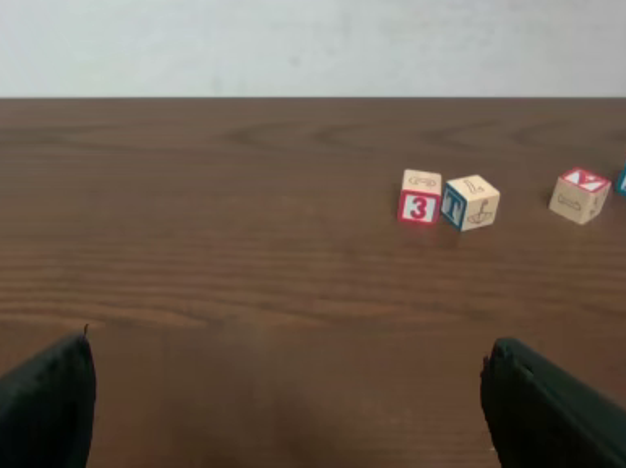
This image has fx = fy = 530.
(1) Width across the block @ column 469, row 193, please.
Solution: roughly 40 mm
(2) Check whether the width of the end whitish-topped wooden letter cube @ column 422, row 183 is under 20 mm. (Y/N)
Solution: N
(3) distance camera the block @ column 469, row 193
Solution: roughly 392 mm
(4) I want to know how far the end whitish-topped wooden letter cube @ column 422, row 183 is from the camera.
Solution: roughly 404 mm
